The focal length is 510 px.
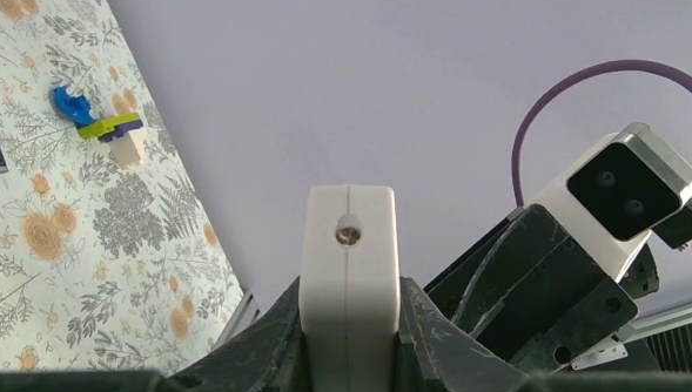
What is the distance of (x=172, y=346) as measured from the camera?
1.985 ft

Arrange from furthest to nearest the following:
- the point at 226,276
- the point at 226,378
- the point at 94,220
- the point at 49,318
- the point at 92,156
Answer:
the point at 226,276 > the point at 92,156 > the point at 94,220 > the point at 49,318 > the point at 226,378

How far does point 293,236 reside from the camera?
88.3cm

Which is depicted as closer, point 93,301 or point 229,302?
point 93,301

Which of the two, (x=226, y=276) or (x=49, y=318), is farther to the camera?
(x=226, y=276)

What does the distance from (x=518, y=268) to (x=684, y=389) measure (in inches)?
7.78

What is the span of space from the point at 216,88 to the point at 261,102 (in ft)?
0.24

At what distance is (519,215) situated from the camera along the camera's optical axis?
23.1cm

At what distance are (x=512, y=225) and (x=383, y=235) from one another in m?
0.14

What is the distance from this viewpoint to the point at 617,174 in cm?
23.1

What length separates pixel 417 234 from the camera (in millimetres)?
869

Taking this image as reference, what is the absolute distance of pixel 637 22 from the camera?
762 millimetres

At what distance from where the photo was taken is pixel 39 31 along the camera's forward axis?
588mm

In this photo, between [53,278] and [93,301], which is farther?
[93,301]

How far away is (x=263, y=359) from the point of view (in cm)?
8.3

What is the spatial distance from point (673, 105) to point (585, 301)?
28.69 inches

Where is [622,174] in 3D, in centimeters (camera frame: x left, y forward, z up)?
(-12.8, 22.9, 1.0)

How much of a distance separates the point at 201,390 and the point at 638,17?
2.904 ft

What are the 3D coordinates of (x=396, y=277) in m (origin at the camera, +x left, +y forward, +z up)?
(-0.010, 0.101, -0.017)

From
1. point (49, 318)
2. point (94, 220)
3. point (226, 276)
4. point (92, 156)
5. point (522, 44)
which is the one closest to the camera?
point (49, 318)

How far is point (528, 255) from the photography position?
22.2 cm

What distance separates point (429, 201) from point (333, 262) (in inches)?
30.16

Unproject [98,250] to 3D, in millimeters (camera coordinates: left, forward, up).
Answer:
(263, 543, -59)
